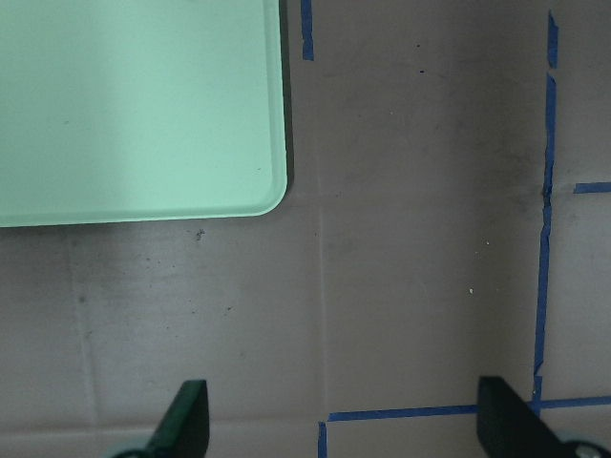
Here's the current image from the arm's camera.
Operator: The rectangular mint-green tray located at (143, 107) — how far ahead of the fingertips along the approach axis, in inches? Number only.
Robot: 10.8
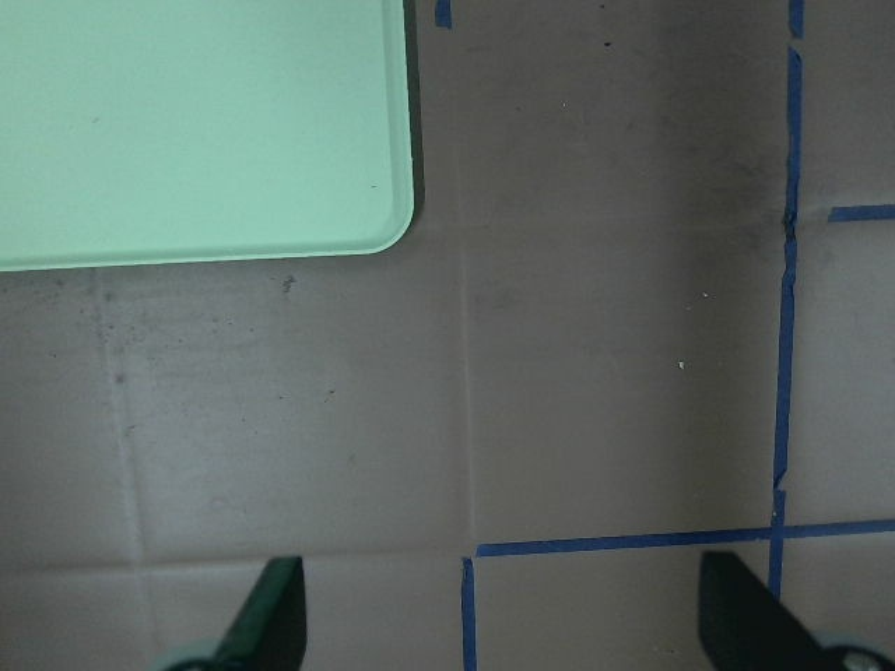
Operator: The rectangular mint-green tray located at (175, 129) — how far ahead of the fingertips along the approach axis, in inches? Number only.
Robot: 11.2
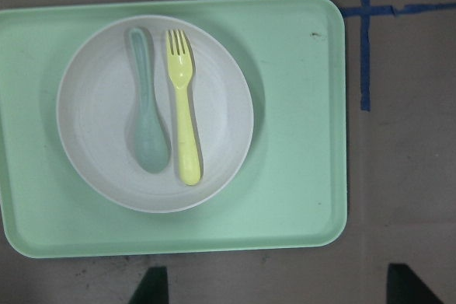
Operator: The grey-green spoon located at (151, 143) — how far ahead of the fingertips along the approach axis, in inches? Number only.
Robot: 9.1
